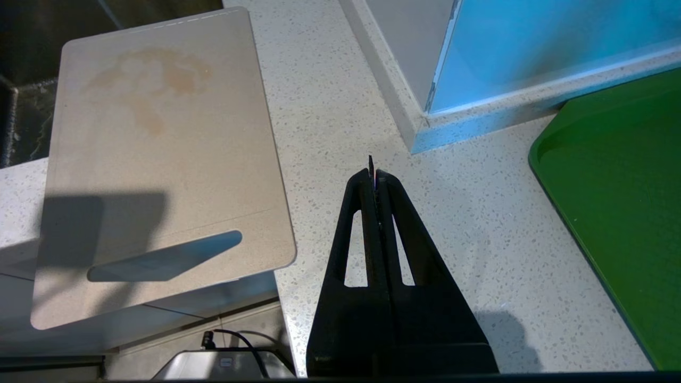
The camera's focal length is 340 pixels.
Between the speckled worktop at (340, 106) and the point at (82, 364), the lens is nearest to the speckled worktop at (340, 106).
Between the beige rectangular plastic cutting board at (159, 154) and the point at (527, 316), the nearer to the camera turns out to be the point at (527, 316).
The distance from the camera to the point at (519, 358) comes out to 11.5 inches.
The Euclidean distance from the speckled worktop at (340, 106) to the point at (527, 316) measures 11.5 inches.
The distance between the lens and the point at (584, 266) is 12.7 inches.
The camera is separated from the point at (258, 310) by 43.6 inches.
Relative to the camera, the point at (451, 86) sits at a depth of 12.4 inches.
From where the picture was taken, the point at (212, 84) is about 16.8 inches away.
